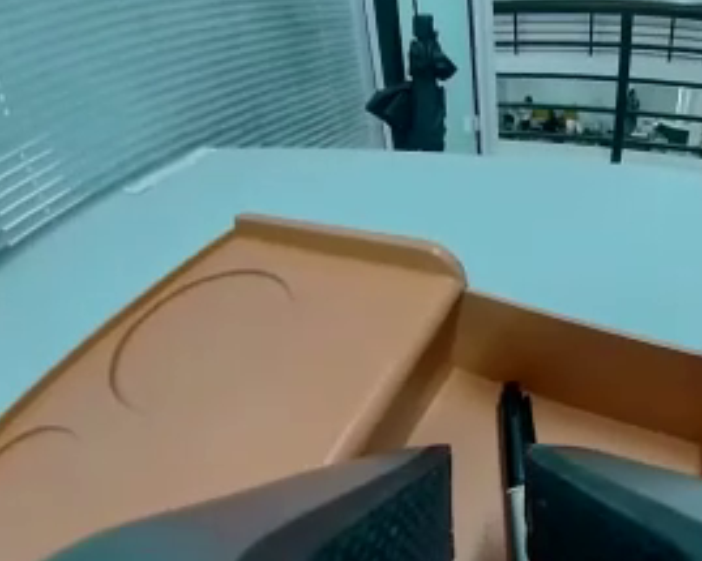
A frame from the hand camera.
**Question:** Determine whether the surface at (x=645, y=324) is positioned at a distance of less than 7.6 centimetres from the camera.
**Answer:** No

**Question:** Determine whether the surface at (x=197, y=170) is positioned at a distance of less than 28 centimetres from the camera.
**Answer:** No

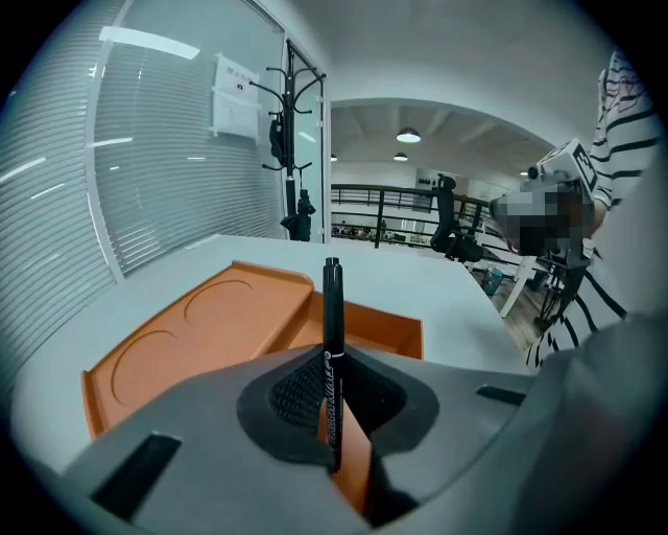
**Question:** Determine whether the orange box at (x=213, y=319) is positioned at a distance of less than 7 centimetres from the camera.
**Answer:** No

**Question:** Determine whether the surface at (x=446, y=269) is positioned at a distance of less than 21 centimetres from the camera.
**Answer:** No

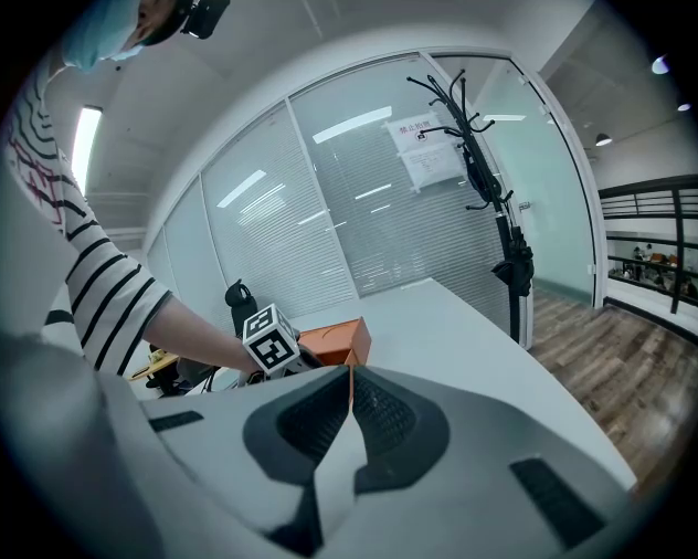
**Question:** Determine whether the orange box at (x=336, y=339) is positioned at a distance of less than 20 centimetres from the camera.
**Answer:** No

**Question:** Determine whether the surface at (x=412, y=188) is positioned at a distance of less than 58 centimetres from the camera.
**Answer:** No

